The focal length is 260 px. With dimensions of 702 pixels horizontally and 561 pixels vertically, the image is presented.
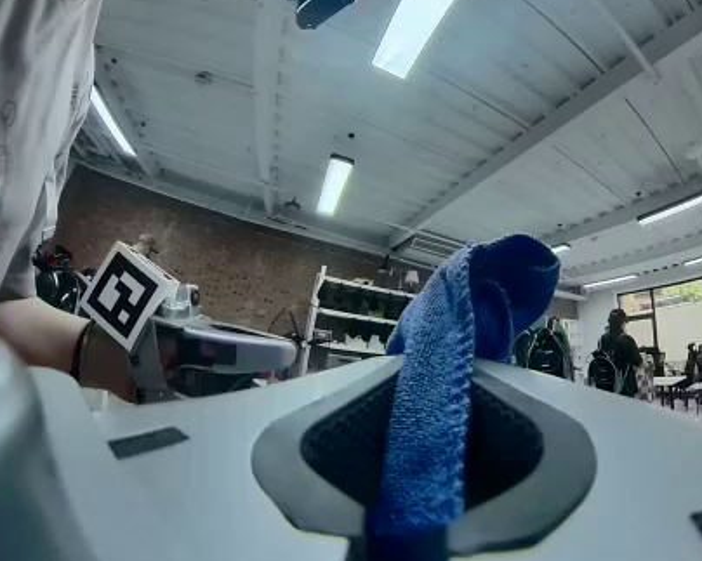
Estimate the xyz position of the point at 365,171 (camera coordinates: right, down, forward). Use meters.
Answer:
(0.122, -1.197, 2.758)

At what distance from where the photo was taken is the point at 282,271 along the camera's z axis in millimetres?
4178

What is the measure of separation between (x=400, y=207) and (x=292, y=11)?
8.595ft

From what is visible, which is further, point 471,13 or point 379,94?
point 379,94

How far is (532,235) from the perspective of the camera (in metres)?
3.32

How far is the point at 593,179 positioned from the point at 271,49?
10.227 feet

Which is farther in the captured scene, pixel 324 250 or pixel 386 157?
pixel 324 250

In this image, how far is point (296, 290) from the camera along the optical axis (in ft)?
13.67

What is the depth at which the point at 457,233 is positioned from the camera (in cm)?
383.7

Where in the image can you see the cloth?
(449, 395)

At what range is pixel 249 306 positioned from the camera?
3.99m

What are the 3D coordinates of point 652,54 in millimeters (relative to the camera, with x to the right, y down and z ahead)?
(1560, -1205, 454)

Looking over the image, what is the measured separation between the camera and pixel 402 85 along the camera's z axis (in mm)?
1532

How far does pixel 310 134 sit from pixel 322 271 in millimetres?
1821

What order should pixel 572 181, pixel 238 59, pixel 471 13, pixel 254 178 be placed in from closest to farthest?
1. pixel 471 13
2. pixel 238 59
3. pixel 572 181
4. pixel 254 178

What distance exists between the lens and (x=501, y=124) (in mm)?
1579

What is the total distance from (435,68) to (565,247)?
284.0cm

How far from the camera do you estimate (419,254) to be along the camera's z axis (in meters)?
4.17
